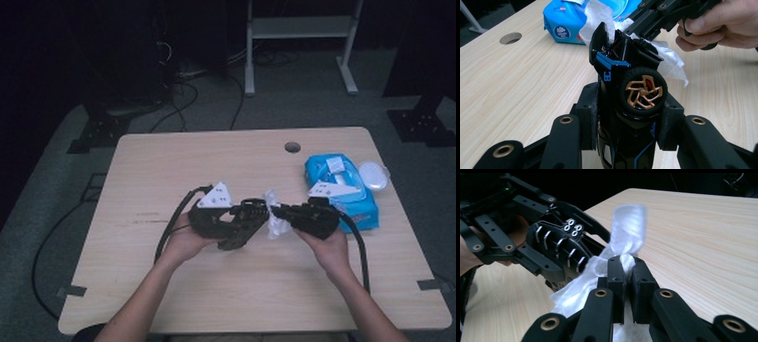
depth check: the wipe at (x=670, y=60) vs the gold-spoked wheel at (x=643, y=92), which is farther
The wipe, it's more distant.
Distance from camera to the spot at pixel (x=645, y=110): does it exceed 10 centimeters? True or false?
false
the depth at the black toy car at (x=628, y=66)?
7.5 centimeters or so.
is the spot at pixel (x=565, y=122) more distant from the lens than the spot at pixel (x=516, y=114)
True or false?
false
